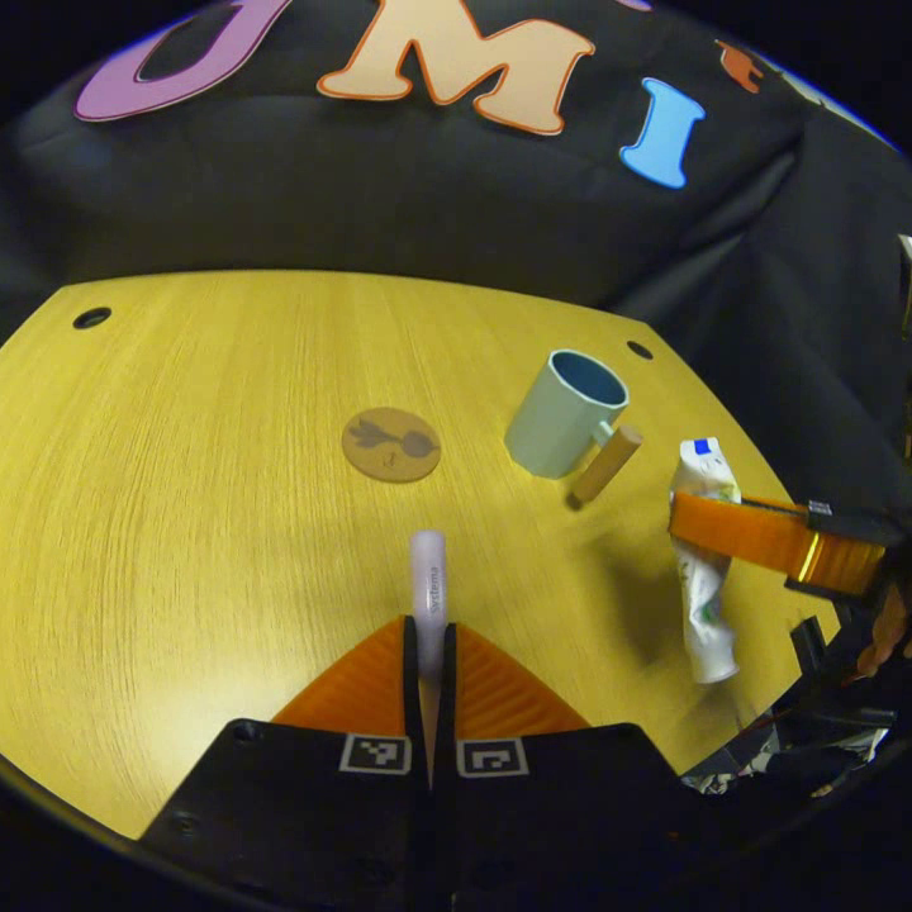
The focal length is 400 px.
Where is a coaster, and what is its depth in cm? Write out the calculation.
Position in the image: (388, 441)
Opposite edges: (342, 445), (438, 445)
Size in pixels = 438 − 342 = 96 px
Real size ≈ 7.4 cm
Depth = focal length × real size / size in pixels = 400 × 7.4 / 96 = 30.8 cm
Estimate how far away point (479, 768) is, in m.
0.058
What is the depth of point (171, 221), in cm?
26.2
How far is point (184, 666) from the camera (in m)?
0.160
